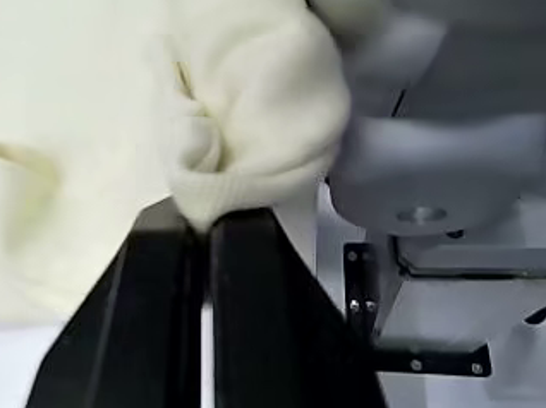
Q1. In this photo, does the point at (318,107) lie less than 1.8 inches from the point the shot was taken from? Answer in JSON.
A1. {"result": false}

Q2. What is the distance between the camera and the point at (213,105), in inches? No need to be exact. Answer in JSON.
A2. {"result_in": 3}

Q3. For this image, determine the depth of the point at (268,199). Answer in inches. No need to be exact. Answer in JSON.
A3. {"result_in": 3}

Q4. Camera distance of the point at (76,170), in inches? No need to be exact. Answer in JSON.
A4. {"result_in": 9}

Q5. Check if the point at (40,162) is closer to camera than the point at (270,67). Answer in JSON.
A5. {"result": false}

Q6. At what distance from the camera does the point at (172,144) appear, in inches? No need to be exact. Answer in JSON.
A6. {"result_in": 3}

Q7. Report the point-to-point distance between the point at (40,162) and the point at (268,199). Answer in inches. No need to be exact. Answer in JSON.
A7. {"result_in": 7}

